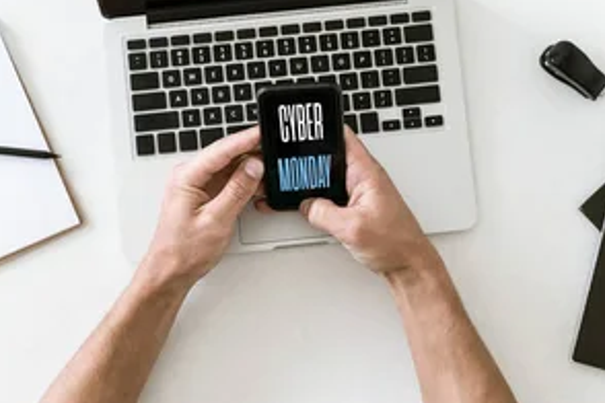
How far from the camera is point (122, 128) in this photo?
109cm

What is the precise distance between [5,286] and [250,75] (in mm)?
351

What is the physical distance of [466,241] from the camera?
3.56 feet

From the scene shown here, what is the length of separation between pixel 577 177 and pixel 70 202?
0.55m

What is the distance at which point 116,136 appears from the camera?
43.0 inches

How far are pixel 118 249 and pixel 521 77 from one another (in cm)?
48

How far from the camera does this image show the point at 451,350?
103 centimetres

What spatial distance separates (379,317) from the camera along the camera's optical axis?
1084 mm

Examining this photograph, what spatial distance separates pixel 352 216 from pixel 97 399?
12.5 inches

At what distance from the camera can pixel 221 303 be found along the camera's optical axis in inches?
43.1

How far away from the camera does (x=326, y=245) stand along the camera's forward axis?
1.09 metres

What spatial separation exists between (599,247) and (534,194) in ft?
0.29

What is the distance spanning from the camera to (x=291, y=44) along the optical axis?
1083 millimetres

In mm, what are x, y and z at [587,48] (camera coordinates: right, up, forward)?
(315, 169, 1094)

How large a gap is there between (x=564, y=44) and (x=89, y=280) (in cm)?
57

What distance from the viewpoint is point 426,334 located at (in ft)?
3.40

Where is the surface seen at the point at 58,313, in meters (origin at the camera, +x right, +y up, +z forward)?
(-0.26, -0.12, 1.11)

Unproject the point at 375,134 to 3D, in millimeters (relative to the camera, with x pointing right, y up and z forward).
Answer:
(78, 72, 1072)
